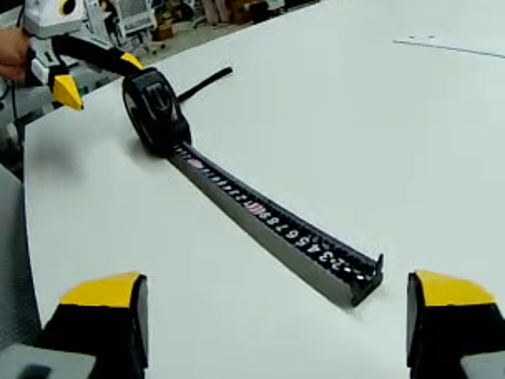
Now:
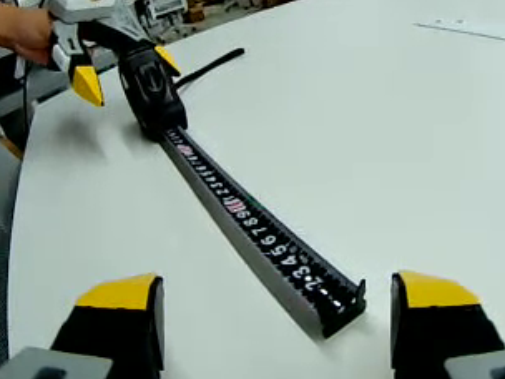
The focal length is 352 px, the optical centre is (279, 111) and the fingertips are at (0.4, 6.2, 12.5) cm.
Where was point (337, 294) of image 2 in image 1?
[360, 269]
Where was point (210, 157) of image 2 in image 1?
[221, 168]
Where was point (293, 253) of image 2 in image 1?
[315, 242]
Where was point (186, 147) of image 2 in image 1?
[196, 160]
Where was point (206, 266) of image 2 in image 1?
[237, 262]
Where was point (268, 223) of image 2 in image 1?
[288, 220]
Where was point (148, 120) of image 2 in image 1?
[156, 137]
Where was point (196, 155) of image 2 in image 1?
[208, 167]
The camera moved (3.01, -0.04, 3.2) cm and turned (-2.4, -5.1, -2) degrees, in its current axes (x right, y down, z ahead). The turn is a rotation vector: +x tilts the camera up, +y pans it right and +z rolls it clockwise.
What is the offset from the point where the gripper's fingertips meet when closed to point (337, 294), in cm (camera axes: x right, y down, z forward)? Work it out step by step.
Same point in image 1: (360, 269)
Lens distortion: large, but it mostly cancels out here
Without the rotation = (360, 269) rotated by (2.4, 5.1, 2) degrees = (387, 258)
Disparity in x = 387 - 337 = 50 px
Pixels from centre = 387 - 279 = 108 px
Depth = (focal length × move right - pixels from centre × move ahead) / disparity = (352 × 3.01 - 108 × 3.2) / 50 = (1059.52 - 345.6) / 50 = 713.92 / 50 = 14.3 cm
Right of the camera ≈ 2.6 cm
Down from the camera ≈ 8.3 cm
Offset = (right, down, depth) - fingertips = (2.6, 8.3, 14.3) - (0.4, 6.2, 12.5) = (2.2, 2.1, 1.8) cm
Between the fingers? no
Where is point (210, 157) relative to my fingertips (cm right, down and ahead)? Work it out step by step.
Same point in image 1: (221, 168)
Lens distortion: small
Without the rotation = (221, 168) rotated by (2.4, 5.1, 2) degrees = (251, 151)
Disparity in x = 251 - 210 = 41 px
Pixels from centre = 251 - 279 = -28 px
Depth = (focal length × move right - pixels from centre × move ahead) / disparity = (352 × 3.01 - (-28) × 3.2) / 41 = (1059.52 - (-89.6)) / 41 = 1149.12 / 41 = 28.0 cm
Right of the camera = (x - centre x) × depth / focal length = (210 - 279) × 28.0 / 352 = -5.5 cm
Down from the camera = (y - centre y) × depth / focal length = (157 - 111) × 28.0 / 352 = 3.7 cm
Offset = (right, down, depth) - fingertips = (-5.5, 3.7, 28.0) - (0.4, 6.2, 12.5) = (-5.9, -2.5, 15.5) cm
Between the fingers? no
